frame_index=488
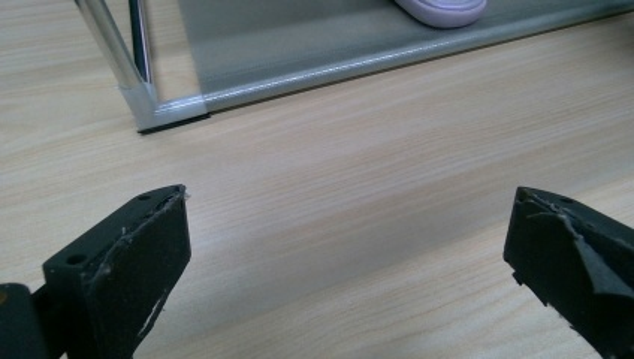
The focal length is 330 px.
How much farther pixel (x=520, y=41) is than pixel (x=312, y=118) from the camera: 0.043 m.
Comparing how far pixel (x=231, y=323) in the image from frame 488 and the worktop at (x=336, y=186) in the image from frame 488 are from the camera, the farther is the worktop at (x=336, y=186) in the image from frame 488.
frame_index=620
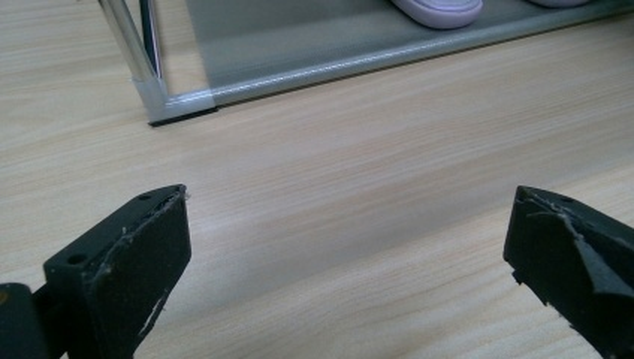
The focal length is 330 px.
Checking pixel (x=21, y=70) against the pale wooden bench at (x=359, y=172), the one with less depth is the pale wooden bench at (x=359, y=172).
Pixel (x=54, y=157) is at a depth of 0.164 m.
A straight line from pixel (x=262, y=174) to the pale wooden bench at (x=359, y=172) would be 0.048 m long.
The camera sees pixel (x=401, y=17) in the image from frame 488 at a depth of 0.228 m.
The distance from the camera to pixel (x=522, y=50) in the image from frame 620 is 0.224 m.
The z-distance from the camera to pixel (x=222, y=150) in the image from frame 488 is 0.164 m.
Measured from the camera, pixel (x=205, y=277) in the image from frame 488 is 0.129 m away.
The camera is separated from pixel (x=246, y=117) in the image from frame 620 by 0.182 m.
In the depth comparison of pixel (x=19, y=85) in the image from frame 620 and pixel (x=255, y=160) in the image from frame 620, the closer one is pixel (x=255, y=160) in the image from frame 620.
